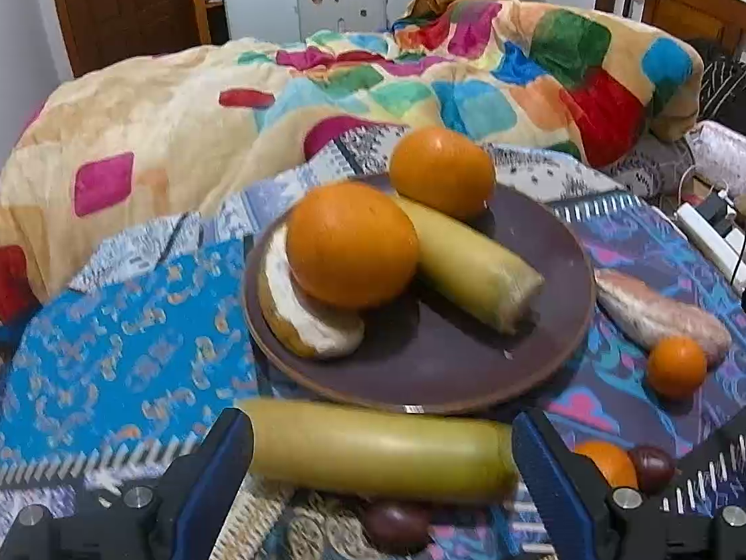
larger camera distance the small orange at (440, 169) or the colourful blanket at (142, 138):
The colourful blanket
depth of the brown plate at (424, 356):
0.193 m
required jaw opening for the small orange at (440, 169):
0.064 m
